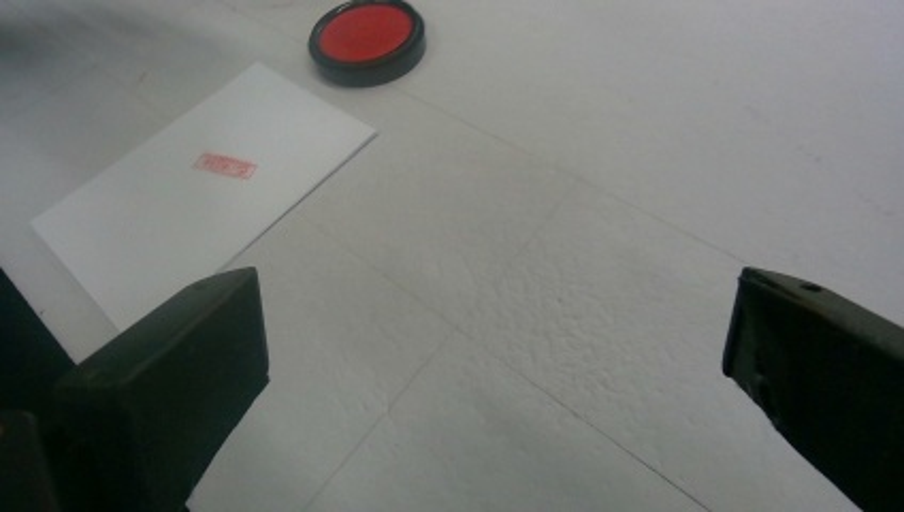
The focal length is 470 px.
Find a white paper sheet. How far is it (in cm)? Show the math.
Pixel: (160, 218)
Edge pixels: (78, 278), (326, 104)
Span in pixels = √((326 - 78)² + (278 - 104)²) = 303 px
Actual span ≈ 14.7 cm
Depth = focal length · actual span / span in pixels = 470 · 14.7 / 303 = 22.8 cm
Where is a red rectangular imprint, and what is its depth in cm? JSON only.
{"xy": [220, 165], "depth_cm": 24.2}
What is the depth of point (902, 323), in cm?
16.9
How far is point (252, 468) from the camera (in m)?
0.164
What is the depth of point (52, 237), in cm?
22.6
